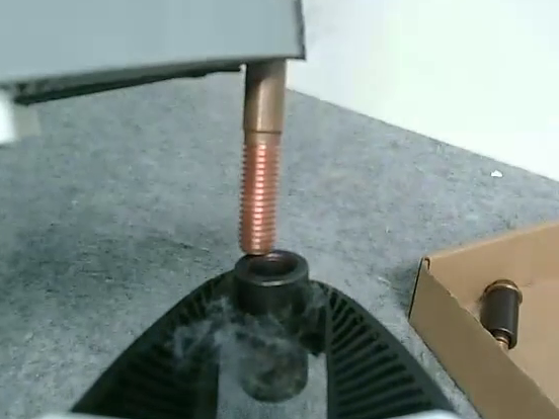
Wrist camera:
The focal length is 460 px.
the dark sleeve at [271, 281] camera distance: 10.6 centimeters.
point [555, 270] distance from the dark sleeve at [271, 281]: 27.5 centimeters.
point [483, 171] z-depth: 44.1 centimeters.
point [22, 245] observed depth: 33.3 centimeters.
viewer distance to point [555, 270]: 30.4 centimeters.
